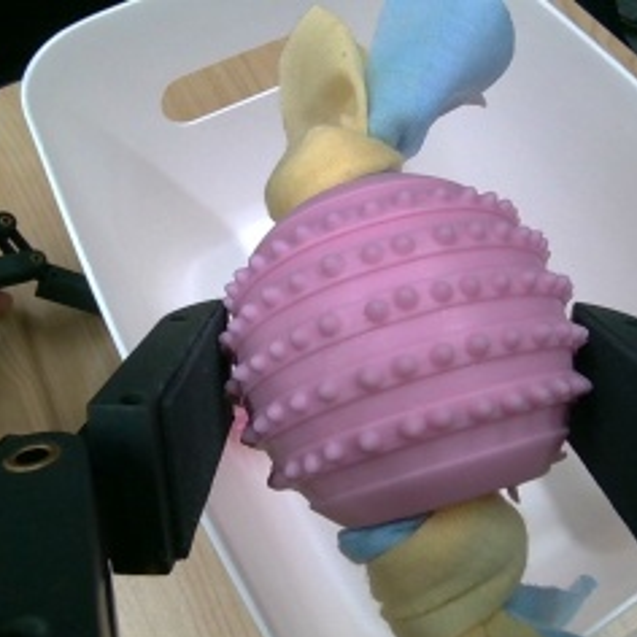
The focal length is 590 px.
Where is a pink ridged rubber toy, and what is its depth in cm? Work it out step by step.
Position in the image: (403, 341)
Endpoints: (354, 183), (450, 504)
Apparent size = √((450 - 354)² + (504 - 183)²) = 335 px
Physical size ≈ 4.3 cm
Distance = focal length · physical size / apparent size = 590 · 4.3 / 335 = 7.6 cm
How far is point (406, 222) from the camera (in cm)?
7.6
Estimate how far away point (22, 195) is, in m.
0.361
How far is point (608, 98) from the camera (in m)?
0.203
